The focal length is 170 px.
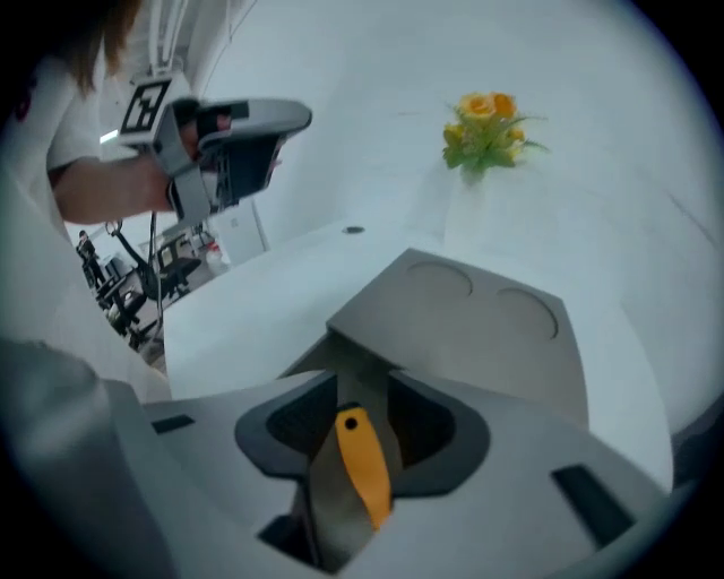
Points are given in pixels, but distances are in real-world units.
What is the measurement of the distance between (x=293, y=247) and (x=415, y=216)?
1.191 ft

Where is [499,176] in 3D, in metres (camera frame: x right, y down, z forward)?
(0.304, -0.250, 0.285)

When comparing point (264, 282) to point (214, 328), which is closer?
point (214, 328)

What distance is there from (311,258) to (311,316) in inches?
7.29

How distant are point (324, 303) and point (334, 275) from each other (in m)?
0.079

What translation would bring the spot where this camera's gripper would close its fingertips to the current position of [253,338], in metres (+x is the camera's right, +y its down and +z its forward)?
(-0.139, 0.015, 0.092)

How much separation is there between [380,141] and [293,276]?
17.45 inches

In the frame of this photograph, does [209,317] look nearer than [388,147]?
Yes

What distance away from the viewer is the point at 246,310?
24.4 centimetres

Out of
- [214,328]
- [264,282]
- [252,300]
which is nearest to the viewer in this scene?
[214,328]

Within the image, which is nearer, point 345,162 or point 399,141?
point 399,141

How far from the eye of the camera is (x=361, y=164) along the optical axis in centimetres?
47.6

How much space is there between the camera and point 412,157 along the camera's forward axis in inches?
14.97

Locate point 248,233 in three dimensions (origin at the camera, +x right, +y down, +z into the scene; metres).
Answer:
(-1.191, -0.557, 1.513)

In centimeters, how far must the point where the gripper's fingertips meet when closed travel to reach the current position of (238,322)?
21.7

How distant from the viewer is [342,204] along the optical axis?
2.016ft

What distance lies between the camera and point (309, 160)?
1.902ft

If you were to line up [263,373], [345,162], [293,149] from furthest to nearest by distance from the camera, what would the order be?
1. [293,149]
2. [345,162]
3. [263,373]

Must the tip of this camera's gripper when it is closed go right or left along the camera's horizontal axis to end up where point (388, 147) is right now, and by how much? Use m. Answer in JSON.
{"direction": "right", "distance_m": 0.074}

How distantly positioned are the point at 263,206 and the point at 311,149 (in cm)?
66.0

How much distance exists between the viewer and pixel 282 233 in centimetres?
101.5

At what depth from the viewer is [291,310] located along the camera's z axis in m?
0.240

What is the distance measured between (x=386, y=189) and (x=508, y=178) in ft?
1.093

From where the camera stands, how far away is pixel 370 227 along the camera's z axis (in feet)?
1.691

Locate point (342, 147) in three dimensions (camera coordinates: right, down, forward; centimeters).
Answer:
(-7.5, -46.8, 47.4)

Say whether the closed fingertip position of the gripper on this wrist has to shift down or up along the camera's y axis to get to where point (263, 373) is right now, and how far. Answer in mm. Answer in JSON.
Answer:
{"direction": "down", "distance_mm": 41}

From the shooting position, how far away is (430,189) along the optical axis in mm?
403
